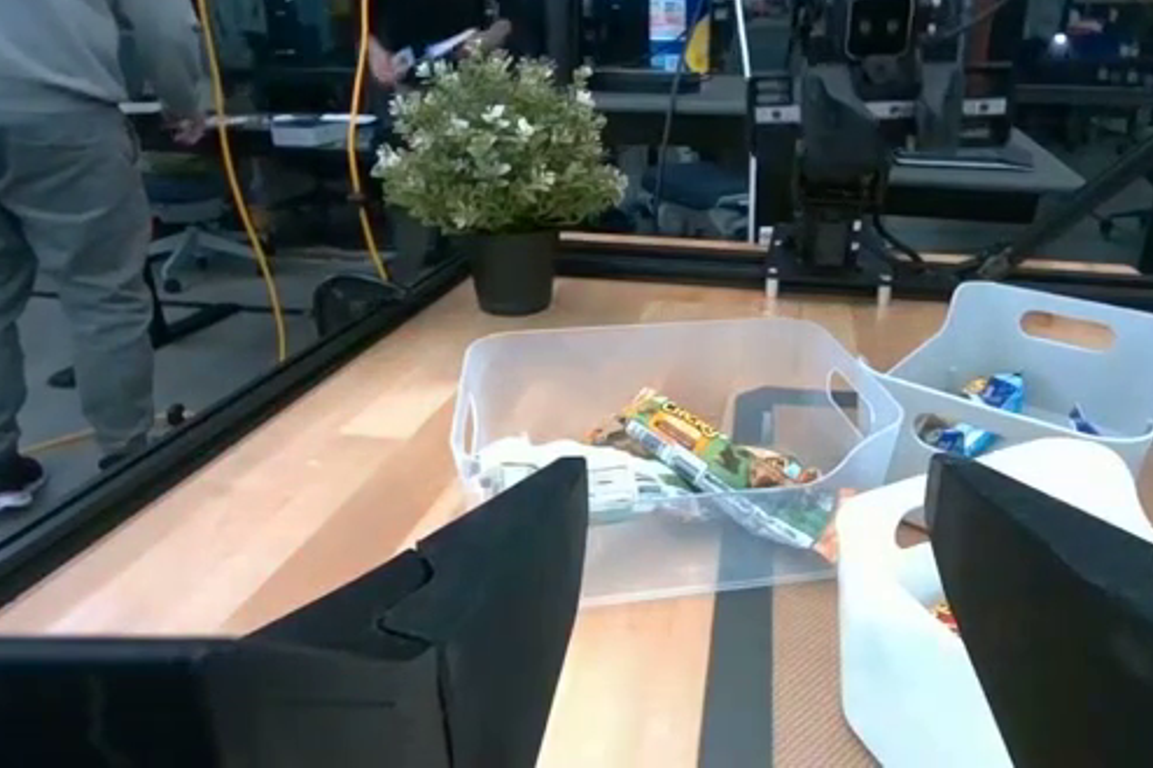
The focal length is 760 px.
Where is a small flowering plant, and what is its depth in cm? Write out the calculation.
Location: (493, 169)
Edge pixels: (499, 54), (499, 232)
Size in the image = 232 − 54 = 178 px
True size ≈ 14.2 cm
Depth = focal length × true size / size in the image = 760 × 14.2 / 178 = 60.6 cm
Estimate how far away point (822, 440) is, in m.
0.483
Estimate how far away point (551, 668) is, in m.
0.079
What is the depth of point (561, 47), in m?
1.124
